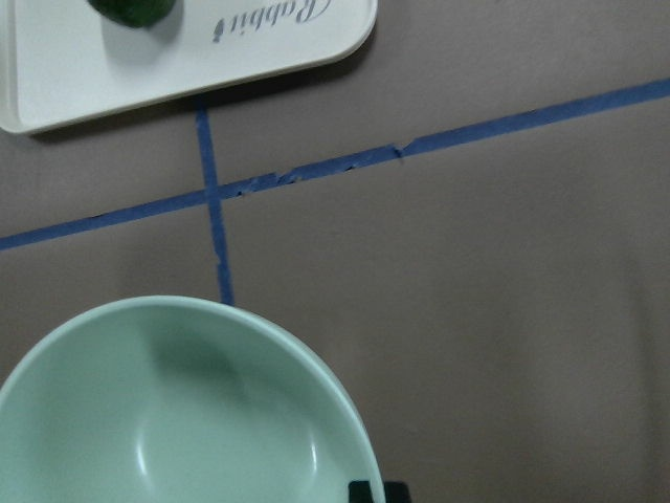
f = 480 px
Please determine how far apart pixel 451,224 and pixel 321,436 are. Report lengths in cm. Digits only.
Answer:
15.0
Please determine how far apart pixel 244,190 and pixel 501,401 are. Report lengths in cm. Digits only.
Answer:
20.4
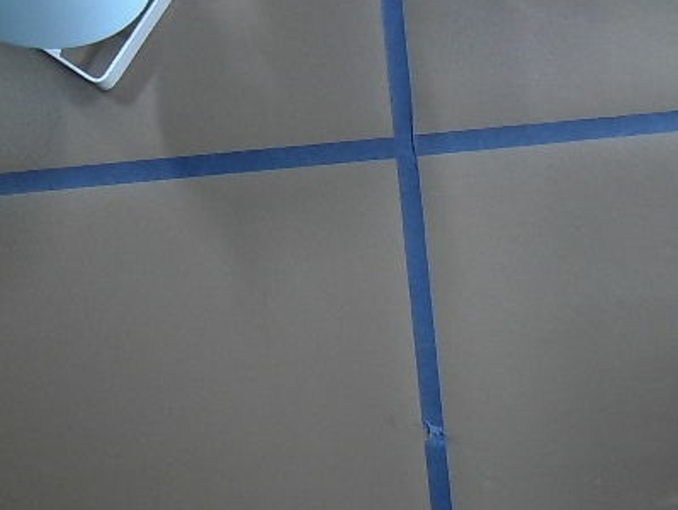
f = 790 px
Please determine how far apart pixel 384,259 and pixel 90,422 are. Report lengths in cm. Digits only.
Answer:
15.3
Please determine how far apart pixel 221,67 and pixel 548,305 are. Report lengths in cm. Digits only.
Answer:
18.6
